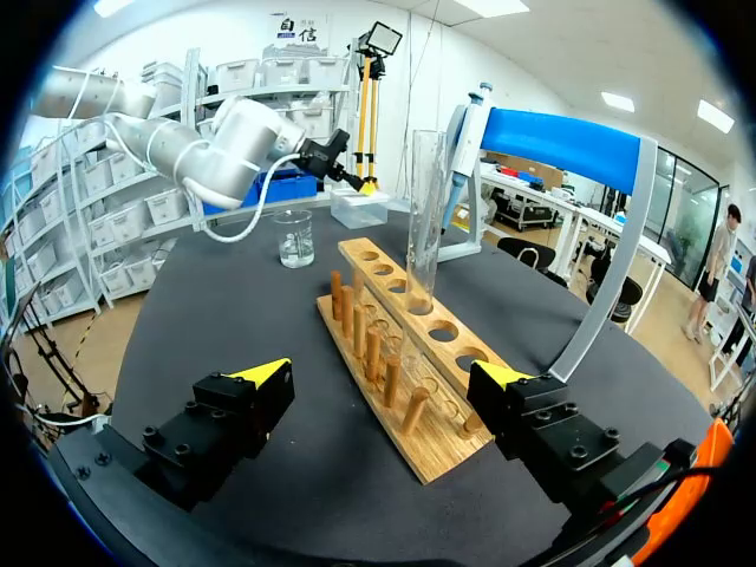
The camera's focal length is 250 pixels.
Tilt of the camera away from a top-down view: 56°
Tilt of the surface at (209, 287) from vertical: 90°
